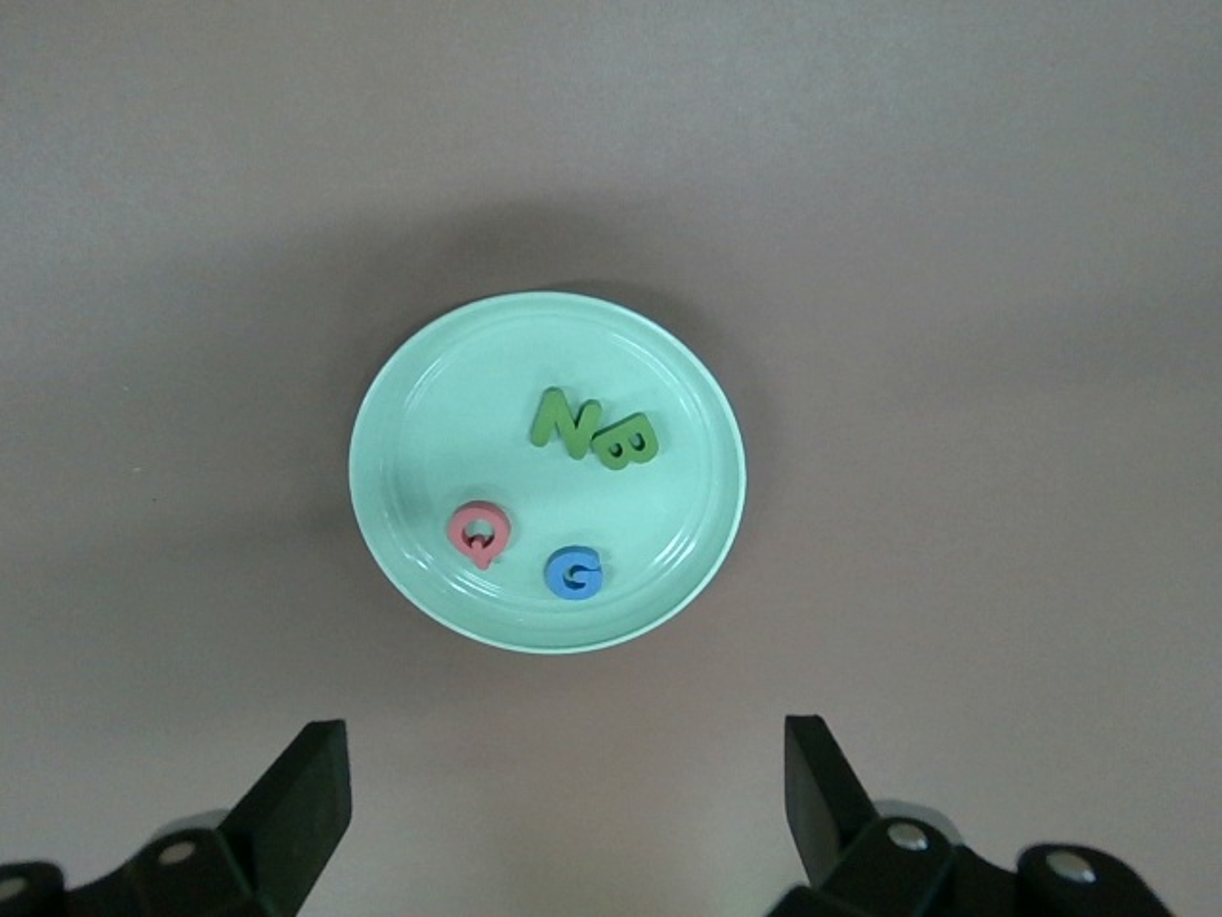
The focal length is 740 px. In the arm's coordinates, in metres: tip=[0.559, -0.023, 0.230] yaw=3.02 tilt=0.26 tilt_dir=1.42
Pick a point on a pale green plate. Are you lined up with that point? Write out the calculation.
Pale green plate: at (447, 411)
Going straight down, the gripper lands at: (592, 413)
Error right in the picture ~ -0.074 m
Error up in the picture ~ 0.001 m
Picture right, in the arm's axes = (cos(yaw), sin(yaw)) = (cos(3.02), sin(3.02)) = (-0.993, 0.121)
Picture up, in the arm's axes = (-sin(yaw), cos(yaw)) = (-0.121, -0.993)
Move = error right * picture right + error up * picture up = -0.074 * (-0.993, 0.121) + 0.001 * (-0.121, -0.993) = (0.073, -0.010) m
Target = tip + move = (0.559, -0.023) + (0.073, -0.010) = (0.632, -0.033) m
Distance to move = sqrt(0.073**2 + (-0.010)**2) = 0.074 m
Lined up (within 0.02 m)? 0.074 >= 0.02, so no
